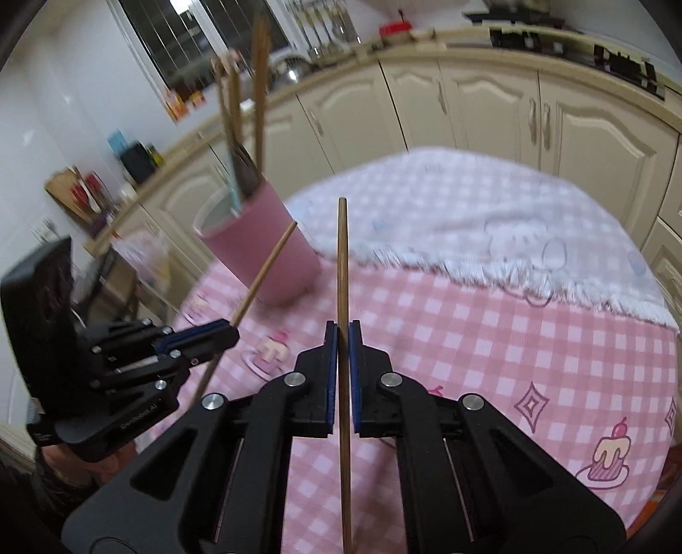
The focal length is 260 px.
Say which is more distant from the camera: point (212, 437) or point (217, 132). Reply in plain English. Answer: Point (217, 132) is deeper.
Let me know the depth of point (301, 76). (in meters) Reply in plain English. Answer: The camera is 1.003 m from point (301, 76).
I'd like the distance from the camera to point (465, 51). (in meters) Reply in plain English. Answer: The camera is 0.541 m from point (465, 51).
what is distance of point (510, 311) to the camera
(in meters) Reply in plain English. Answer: It's 0.169 m away.
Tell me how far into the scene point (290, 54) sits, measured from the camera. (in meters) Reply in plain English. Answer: Around 1.281 m.
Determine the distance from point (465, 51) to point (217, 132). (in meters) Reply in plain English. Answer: About 0.979 m.
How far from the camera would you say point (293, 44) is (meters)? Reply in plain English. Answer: Estimated at 1.236 m.
